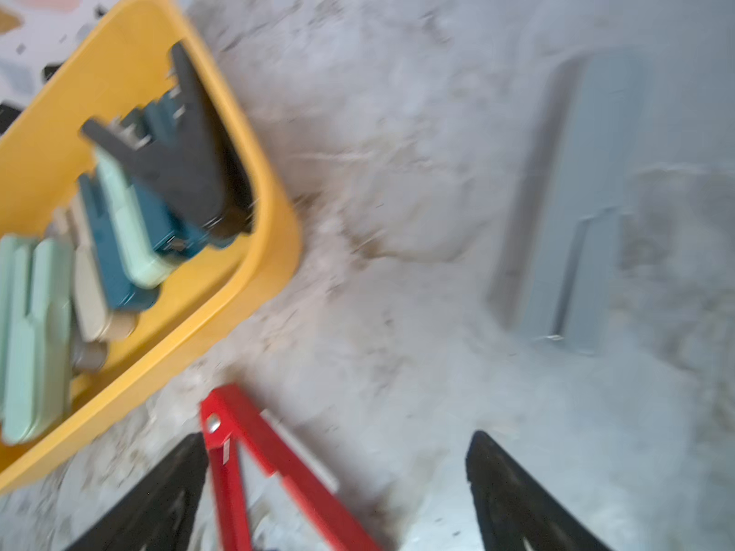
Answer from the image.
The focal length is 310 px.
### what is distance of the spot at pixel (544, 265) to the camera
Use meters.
0.158 m

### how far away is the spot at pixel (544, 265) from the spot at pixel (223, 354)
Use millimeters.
217 mm

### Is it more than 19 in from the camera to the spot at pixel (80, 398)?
no

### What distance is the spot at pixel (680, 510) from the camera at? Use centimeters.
15.4 cm

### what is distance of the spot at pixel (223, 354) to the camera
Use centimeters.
22.8 cm

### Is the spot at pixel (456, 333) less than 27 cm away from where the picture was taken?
yes

